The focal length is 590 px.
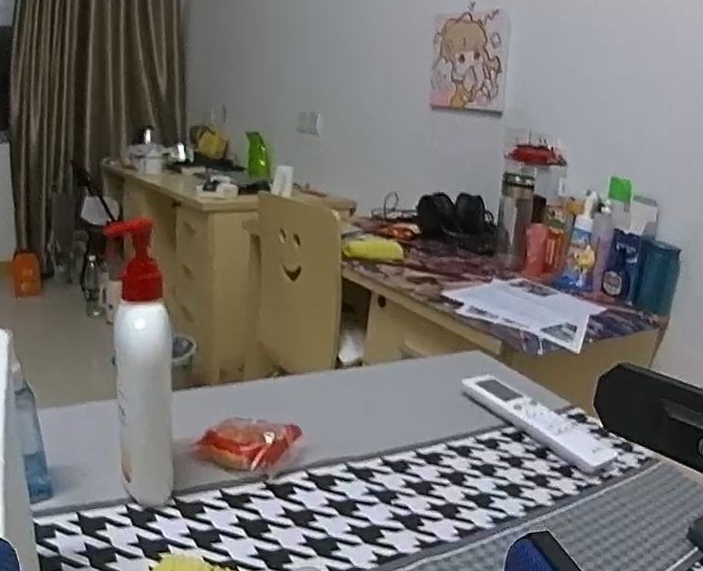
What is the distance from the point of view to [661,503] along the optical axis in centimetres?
45.7

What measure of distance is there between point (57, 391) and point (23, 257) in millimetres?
1338

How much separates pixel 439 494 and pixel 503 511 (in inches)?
2.13

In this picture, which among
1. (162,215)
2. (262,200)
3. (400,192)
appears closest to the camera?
(262,200)

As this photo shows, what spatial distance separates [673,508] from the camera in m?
0.452

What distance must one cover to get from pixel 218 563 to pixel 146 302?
0.175 metres

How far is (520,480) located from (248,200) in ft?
5.390

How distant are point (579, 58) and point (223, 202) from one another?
116.2 centimetres

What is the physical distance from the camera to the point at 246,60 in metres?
2.834

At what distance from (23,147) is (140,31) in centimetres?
106.5

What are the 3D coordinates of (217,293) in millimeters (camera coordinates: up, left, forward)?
(-24, 435, 1886)

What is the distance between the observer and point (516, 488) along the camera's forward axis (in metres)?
0.462

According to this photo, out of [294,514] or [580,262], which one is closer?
[294,514]

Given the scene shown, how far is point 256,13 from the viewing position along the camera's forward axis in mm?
2706

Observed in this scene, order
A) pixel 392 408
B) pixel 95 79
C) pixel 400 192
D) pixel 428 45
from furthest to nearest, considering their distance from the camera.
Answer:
pixel 95 79, pixel 400 192, pixel 428 45, pixel 392 408

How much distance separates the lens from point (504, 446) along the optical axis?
20.87 inches

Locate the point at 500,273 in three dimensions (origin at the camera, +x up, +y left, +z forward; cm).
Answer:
(3.1, -32.0, 124.2)

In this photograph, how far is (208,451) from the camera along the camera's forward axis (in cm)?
44.3

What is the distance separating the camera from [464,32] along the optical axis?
160.2 cm

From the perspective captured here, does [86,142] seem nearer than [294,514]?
No

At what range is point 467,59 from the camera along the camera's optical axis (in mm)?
1604

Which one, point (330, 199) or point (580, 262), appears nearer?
point (580, 262)

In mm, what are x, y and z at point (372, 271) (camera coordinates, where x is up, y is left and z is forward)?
(27, -41, 1130)
